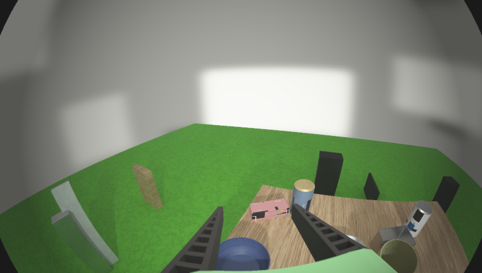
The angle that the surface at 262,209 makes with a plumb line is 89°.
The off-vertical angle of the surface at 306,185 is 90°.
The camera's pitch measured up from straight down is 72°.
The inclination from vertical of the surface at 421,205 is 89°.
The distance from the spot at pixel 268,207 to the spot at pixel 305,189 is 14 centimeters.
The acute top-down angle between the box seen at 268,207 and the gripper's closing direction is 7°.
